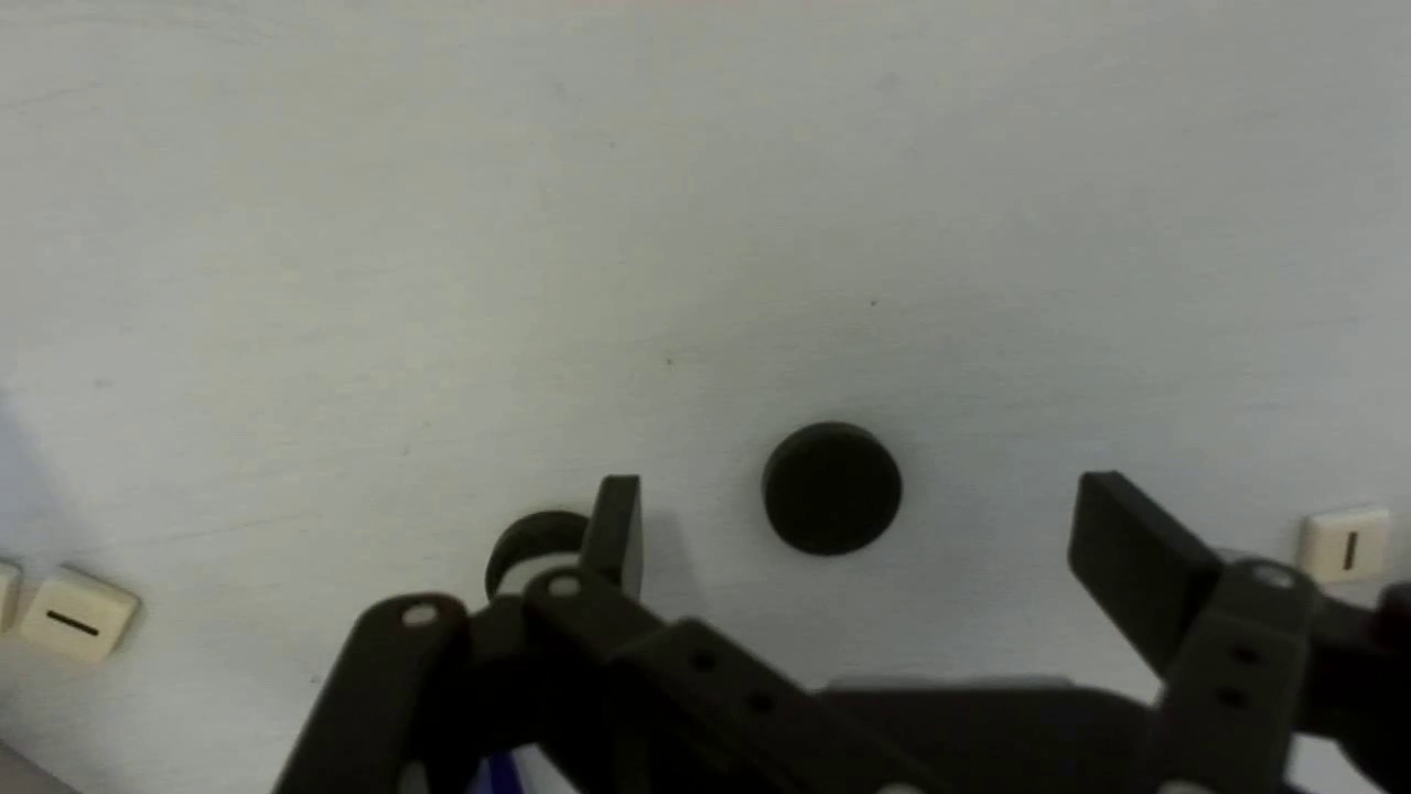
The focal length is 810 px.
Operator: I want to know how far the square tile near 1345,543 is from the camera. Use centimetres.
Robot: It's 19.8 cm away.
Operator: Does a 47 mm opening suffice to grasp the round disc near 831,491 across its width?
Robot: Yes.
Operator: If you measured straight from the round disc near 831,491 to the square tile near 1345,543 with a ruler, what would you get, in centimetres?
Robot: Approximately 13.0 cm.
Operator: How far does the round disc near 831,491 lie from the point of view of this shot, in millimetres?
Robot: 180 mm, roughly.
